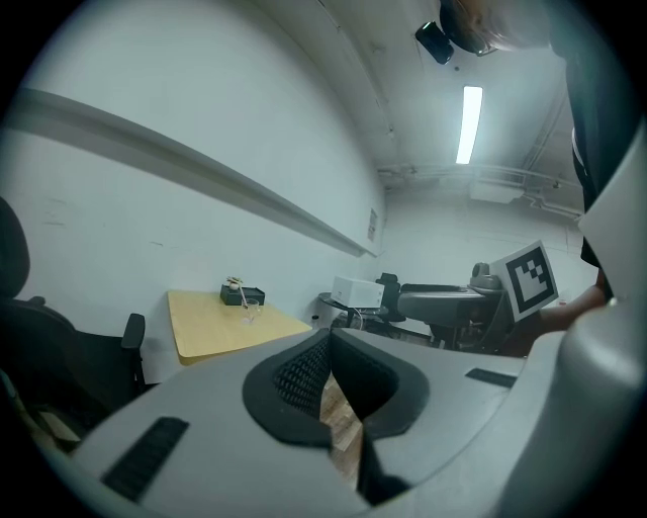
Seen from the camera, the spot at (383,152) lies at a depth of 221.9 cm.
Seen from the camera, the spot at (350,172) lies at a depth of 180.7 cm.
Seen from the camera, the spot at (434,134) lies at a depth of 157.1 cm.
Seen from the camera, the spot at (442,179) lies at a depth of 246.7 cm.
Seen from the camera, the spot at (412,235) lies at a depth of 299.7 cm.
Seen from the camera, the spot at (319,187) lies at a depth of 135.4 cm.
